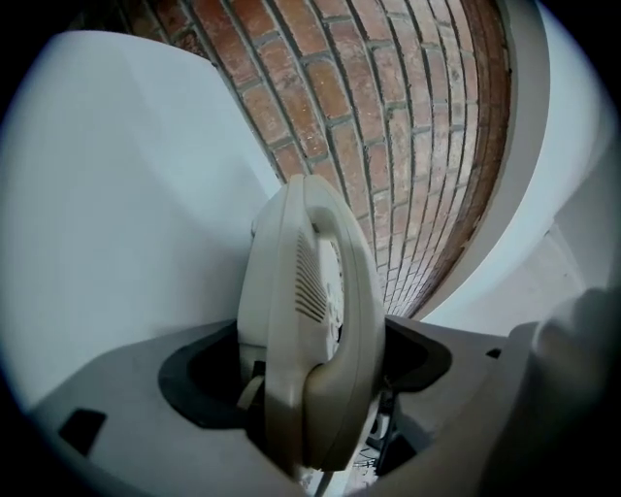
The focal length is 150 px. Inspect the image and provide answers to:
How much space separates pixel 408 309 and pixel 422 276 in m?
0.809

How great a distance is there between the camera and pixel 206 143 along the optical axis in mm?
107

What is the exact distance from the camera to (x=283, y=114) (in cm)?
20.3

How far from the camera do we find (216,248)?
0.102m

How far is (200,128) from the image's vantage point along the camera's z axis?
0.325 ft

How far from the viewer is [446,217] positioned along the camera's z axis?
413 mm

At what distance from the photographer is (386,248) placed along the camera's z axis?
509mm

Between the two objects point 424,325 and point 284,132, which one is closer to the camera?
point 424,325

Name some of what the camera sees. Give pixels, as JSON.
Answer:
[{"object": "handset", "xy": [324, 320]}]

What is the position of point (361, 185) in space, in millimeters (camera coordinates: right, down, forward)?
(118, -145, 322)

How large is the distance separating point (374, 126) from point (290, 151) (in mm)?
172

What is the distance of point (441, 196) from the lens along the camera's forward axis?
1.142ft

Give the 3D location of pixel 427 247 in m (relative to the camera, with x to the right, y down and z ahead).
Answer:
(0.491, 0.000, 0.529)

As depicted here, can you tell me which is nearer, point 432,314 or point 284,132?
point 284,132

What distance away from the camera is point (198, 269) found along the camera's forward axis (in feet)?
0.267

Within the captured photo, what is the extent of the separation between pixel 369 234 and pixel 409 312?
154.4 cm

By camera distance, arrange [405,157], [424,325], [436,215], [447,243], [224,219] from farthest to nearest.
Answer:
[447,243] → [436,215] → [405,157] → [224,219] → [424,325]

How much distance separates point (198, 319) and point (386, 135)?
1.270ft
